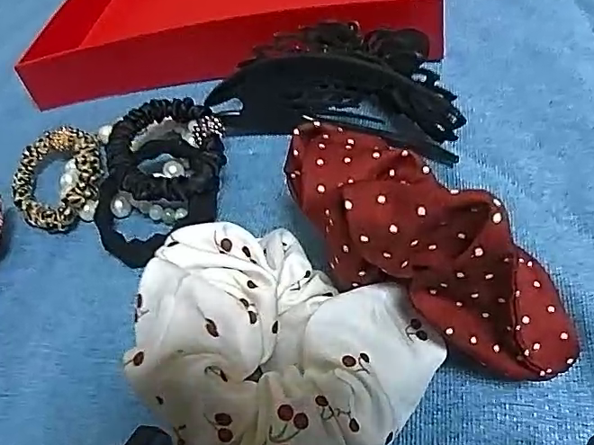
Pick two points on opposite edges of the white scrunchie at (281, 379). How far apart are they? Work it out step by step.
Real span ≈ 7.3 cm
Opposite edges: (137, 295), (398, 429)
Apparent span = √((398 − 137)² + (429 − 295)²) = 293 px
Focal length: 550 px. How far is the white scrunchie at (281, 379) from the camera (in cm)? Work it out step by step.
Depth = focal length × real span / apparent span = 550 × 7.3 / 293 = 13.7 cm
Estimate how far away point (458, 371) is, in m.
0.163
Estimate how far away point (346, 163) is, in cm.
14.8
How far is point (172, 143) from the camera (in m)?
0.213
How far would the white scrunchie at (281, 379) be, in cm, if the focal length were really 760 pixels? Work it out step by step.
Depth = focal length × real span / apparent span = 760 × 7.3 / 293 = 18.9 cm
